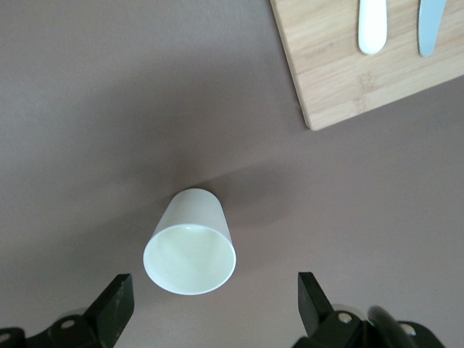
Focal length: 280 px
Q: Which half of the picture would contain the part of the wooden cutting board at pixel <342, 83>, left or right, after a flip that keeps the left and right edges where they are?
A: right
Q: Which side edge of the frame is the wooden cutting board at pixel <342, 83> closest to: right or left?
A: right
